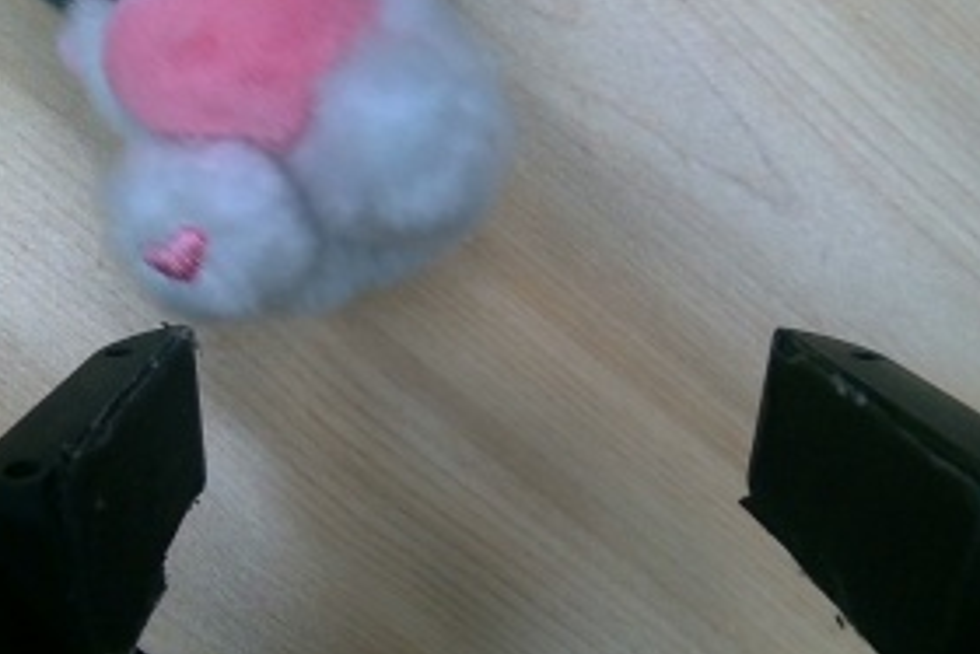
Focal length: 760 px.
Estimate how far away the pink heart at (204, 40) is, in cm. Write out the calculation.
Actual span ≈ 2.5 cm
Edge pixels: (110, 40), (355, 40)
Span in the image = 355 - 110 = 245 px
Distance = focal length × actual span / span in the image = 760 × 2.5 / 245 = 7.8 cm
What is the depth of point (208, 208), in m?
0.080
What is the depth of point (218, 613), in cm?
13.7
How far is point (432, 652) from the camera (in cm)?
13.9
